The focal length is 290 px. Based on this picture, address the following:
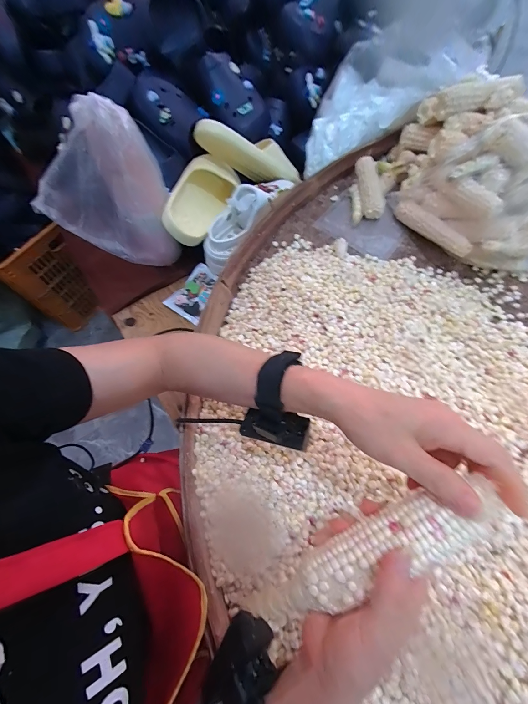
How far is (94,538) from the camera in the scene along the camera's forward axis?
199mm

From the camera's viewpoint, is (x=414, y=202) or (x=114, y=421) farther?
(x=114, y=421)

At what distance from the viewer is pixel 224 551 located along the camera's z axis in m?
0.332

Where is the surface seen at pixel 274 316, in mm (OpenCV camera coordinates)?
(17, -57, 485)

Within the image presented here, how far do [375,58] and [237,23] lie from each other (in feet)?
1.419

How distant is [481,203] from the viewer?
0.468m

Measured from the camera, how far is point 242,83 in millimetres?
650

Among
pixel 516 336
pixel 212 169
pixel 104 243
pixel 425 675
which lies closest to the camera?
pixel 425 675

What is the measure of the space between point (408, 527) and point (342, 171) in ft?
2.066

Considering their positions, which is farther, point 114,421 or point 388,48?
point 114,421

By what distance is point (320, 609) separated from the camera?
0.200m

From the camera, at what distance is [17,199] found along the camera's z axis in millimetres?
1027

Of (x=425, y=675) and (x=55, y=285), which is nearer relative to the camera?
(x=425, y=675)

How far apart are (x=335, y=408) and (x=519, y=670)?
320 millimetres

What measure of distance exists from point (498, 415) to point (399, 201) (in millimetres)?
412

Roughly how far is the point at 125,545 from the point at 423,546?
0.217 metres

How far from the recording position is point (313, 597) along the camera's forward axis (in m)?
0.197

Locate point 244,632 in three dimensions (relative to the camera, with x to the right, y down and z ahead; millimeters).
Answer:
(-15, 228, 218)

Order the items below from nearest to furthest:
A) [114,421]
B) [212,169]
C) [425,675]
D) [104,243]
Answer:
[425,675] < [104,243] < [212,169] < [114,421]

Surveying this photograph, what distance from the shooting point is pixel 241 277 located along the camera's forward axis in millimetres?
523

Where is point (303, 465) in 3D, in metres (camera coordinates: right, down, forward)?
(0.051, 0.150, 0.365)

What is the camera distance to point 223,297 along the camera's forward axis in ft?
1.540

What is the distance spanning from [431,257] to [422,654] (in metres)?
0.588
